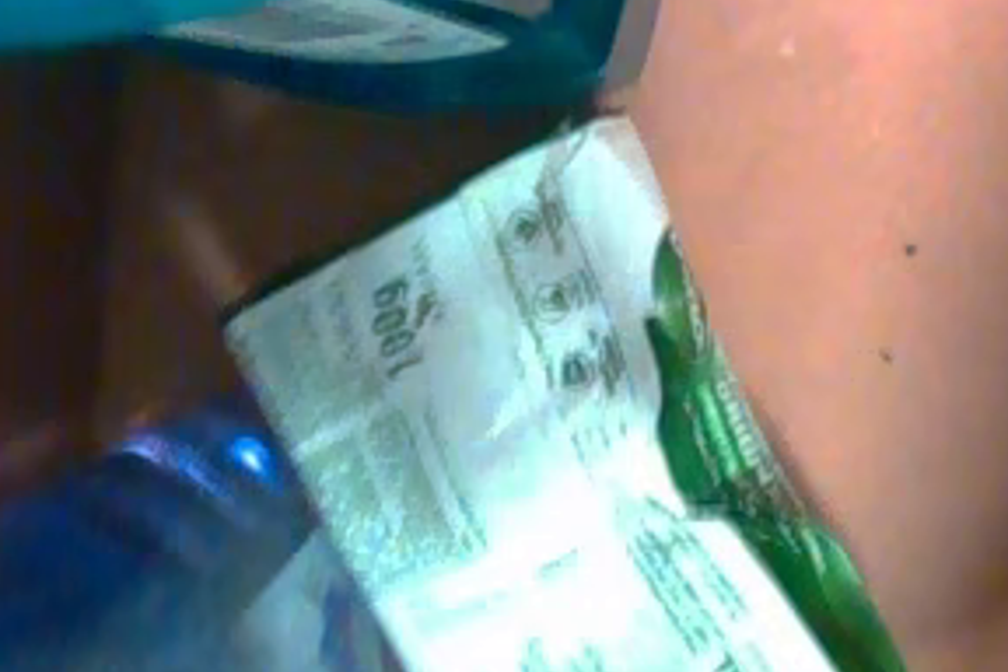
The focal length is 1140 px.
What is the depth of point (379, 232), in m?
0.133
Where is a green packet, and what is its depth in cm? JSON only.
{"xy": [600, 561], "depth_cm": 13.2}
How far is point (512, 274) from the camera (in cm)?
12.9
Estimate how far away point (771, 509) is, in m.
0.140
